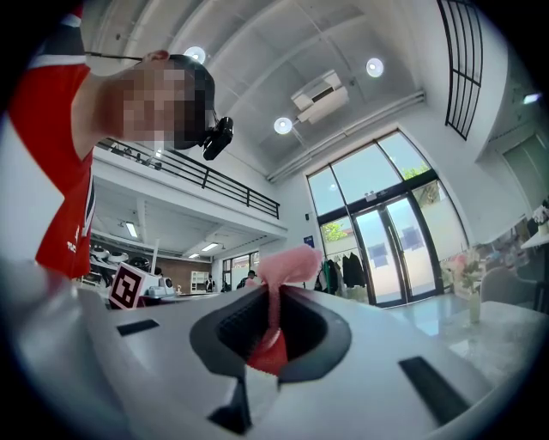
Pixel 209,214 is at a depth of 8 ft.
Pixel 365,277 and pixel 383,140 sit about 13 ft from each other.
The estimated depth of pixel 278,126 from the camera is 10 ft.
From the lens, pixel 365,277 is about 8 ft away.
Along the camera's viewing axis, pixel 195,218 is 9 ft out.
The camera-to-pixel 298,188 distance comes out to 14 ft.
